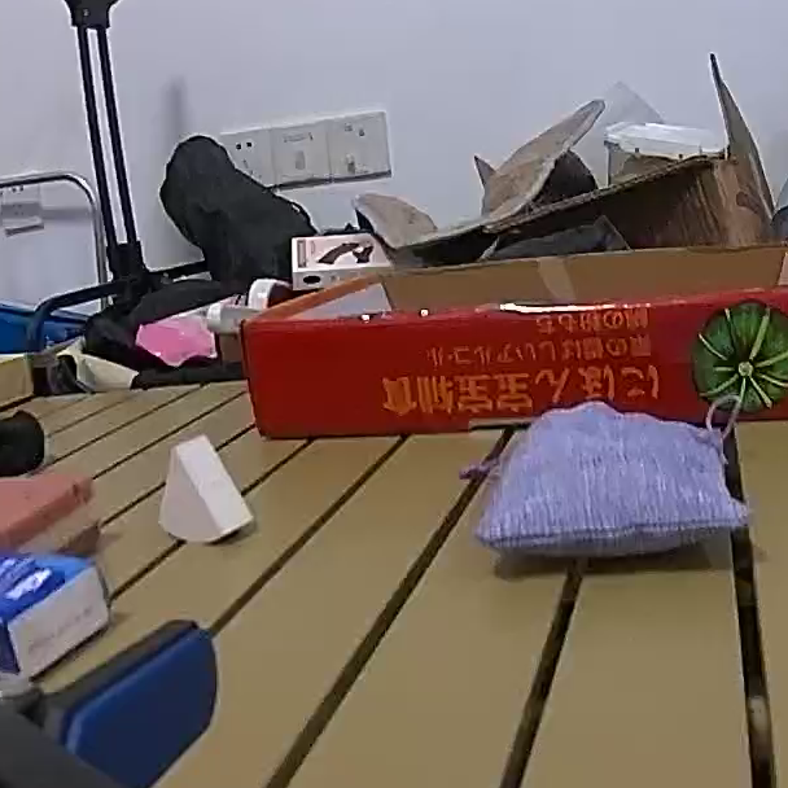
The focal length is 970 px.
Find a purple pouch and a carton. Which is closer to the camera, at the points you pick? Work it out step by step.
Purple pouch: at (611, 487), depth ~ 33.0 cm
Carton: at (14, 598), depth ~ 27.7 cm
Depths: 27.7 < 33.0
Closer to the camera: carton
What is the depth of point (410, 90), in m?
1.231
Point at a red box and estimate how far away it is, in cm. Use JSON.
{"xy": [533, 364], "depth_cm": 50.2}
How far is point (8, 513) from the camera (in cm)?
35.0
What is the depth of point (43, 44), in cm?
128.4
